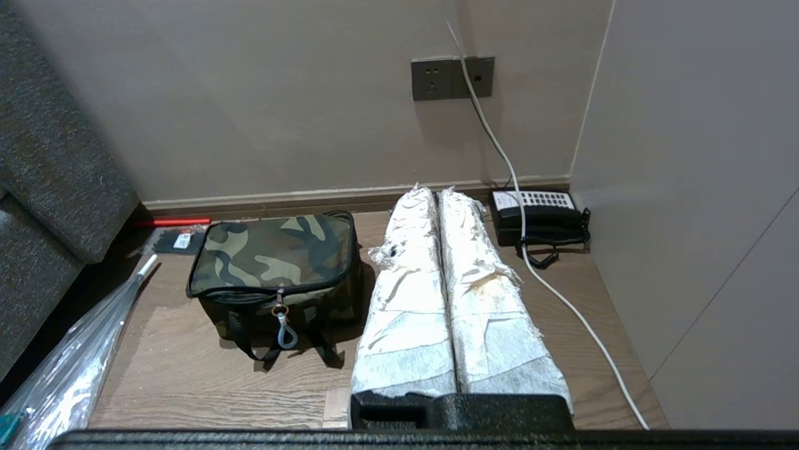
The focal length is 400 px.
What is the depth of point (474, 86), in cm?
87.5
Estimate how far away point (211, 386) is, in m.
0.794
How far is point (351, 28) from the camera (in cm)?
79.3
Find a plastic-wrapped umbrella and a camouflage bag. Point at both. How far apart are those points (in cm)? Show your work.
Plastic-wrapped umbrella: pixel (48, 408), depth ≈ 74.9 cm
Camouflage bag: pixel (276, 277), depth ≈ 75.4 cm
Gap in the image plane ≈ 49.2 cm
Depth gap = 75.4 − 74.9 = 0.5 cm
Straight-line distance = √(gap in the image plane² + depth gap²) = √(49.2² + 0.5²) = 49.2 cm
